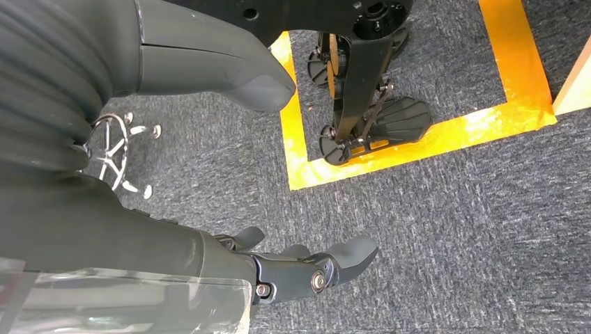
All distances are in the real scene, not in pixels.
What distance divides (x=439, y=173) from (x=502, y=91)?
0.182m

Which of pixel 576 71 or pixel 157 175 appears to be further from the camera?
pixel 157 175

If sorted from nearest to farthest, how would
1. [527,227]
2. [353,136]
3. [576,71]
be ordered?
1. [576,71]
2. [527,227]
3. [353,136]

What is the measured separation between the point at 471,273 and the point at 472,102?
0.311 m

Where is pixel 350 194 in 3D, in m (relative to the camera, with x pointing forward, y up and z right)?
(0.663, -0.052, 0.124)

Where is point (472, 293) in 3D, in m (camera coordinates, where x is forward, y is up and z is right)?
(0.515, -0.212, 0.307)

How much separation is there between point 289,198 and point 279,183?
0.052 meters

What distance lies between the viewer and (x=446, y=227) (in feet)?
1.813

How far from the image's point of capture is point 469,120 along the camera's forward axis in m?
0.559

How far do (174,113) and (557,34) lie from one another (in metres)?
1.022

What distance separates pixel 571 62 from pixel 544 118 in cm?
9.8

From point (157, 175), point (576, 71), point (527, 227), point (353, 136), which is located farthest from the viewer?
point (157, 175)

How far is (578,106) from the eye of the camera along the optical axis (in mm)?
468

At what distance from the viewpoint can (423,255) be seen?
56.5 centimetres

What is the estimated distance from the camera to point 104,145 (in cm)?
117.3

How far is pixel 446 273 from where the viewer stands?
540mm

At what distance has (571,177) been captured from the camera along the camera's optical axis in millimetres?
470

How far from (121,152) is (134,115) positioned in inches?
6.36

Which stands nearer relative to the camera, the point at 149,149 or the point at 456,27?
the point at 456,27

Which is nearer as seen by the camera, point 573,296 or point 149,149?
point 573,296

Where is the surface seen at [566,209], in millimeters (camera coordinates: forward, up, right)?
(468, -61, 428)

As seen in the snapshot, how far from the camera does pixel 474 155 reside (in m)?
0.546

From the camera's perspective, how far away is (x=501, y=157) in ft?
1.715
